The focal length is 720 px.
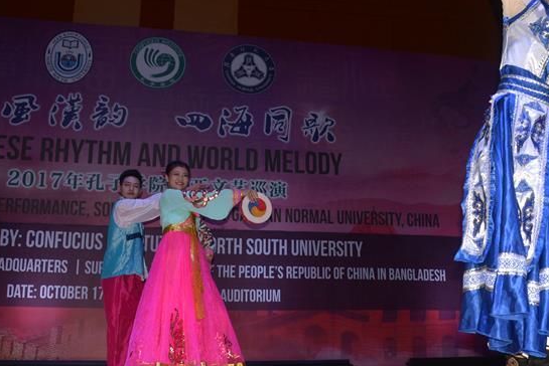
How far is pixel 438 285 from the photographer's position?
19.3 ft

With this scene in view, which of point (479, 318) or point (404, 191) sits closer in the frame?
point (479, 318)

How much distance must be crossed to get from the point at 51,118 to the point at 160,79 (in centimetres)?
89

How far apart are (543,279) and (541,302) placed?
0.07m

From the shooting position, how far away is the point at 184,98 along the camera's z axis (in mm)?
5846

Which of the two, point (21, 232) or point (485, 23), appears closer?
point (21, 232)

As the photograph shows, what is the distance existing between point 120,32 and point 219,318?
2905mm

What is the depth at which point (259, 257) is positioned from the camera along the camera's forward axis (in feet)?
18.7

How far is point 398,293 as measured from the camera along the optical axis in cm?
582

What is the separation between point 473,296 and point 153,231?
3.80 metres

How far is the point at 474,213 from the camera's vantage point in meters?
2.24

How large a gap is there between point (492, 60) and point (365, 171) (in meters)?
1.66

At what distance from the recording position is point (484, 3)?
6.49 meters

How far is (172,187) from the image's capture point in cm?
404

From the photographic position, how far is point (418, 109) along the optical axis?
6.16 metres

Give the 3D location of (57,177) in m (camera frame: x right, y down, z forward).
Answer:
(-1.66, -0.05, 5.62)

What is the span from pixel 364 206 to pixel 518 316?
3931 mm

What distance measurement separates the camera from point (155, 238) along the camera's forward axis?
5.62m

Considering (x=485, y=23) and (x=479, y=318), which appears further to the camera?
(x=485, y=23)

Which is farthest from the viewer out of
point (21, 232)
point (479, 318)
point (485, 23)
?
point (485, 23)

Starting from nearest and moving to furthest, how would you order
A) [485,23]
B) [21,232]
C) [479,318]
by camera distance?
[479,318], [21,232], [485,23]

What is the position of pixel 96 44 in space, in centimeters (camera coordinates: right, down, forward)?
(-144, -112, 583)

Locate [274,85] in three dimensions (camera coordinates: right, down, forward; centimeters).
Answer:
(0, -81, 598)
